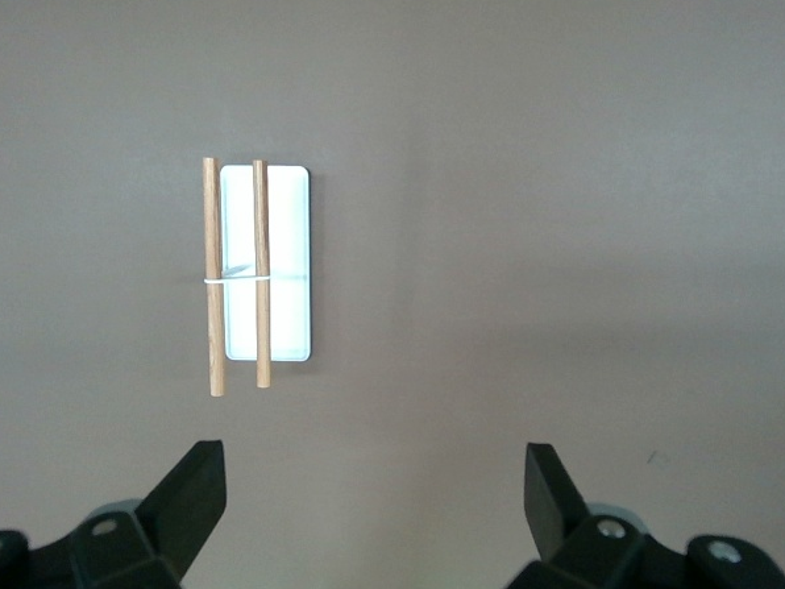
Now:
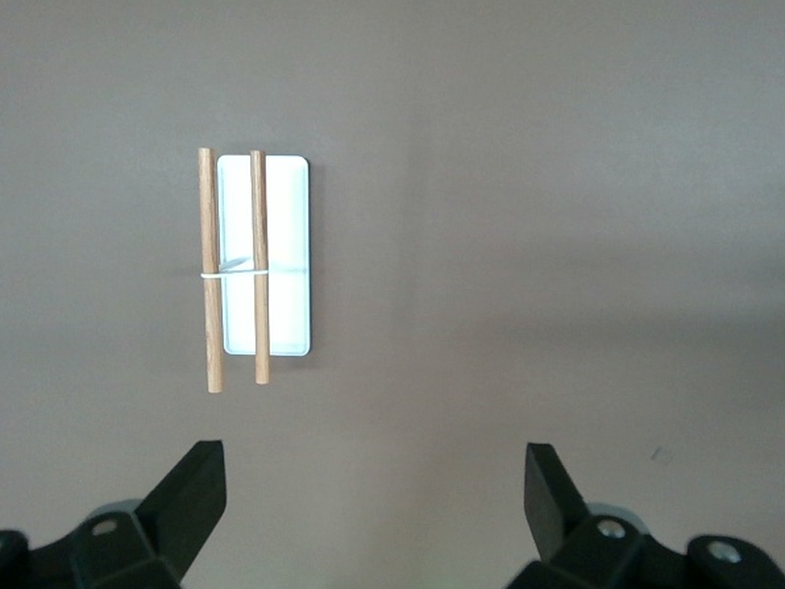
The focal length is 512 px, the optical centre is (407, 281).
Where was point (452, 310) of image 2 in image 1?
[449, 315]
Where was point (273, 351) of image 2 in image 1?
[274, 356]
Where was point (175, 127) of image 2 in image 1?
[180, 137]
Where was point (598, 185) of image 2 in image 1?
[591, 192]
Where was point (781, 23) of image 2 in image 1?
[766, 36]
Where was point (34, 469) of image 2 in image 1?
[39, 473]
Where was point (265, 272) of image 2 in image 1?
[266, 278]
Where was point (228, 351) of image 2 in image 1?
[230, 356]
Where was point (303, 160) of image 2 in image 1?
[304, 169]
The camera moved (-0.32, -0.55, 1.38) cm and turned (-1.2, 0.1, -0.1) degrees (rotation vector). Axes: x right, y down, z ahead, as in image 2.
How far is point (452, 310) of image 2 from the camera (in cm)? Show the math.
Same point in image 1: (449, 315)
Lens distortion: small
Corrected for the turn = (449, 315) rotated by (1.2, -0.1, 0.1) degrees = (448, 304)
Parallax in y = 304 - 310 = -6 px, too small to triangulate
Depth by eye ≈ 62.3 cm
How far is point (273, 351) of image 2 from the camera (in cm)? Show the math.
Same point in image 1: (274, 356)
Lens distortion: small
Corrected for the turn = (274, 356) rotated by (1.2, -0.1, 0.1) degrees = (273, 345)
Parallax in y = 345 - 351 = -6 px, too small to triangulate
Depth by eye ≈ 62.2 cm
